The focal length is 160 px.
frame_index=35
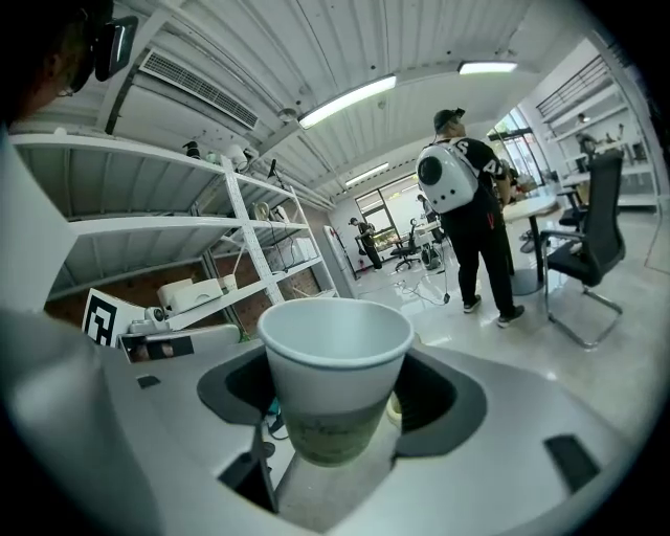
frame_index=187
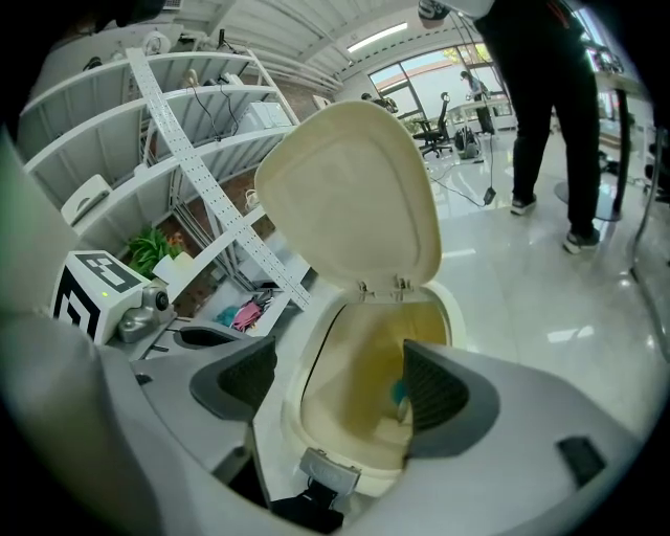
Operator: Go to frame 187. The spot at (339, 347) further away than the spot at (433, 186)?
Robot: No.
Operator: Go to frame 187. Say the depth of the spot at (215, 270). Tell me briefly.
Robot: It's about 1.1 metres away.
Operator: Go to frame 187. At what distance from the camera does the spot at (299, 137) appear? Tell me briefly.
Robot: Somewhere near 0.1 metres.
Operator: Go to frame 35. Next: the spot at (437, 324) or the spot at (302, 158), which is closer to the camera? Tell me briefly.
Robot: Pretty sure it's the spot at (437, 324).
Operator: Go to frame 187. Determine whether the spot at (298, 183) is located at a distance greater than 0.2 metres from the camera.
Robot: No.
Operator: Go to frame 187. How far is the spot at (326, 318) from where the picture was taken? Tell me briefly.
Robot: 0.3 metres or so.
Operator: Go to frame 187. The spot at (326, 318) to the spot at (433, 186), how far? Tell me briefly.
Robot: Around 1.7 metres.
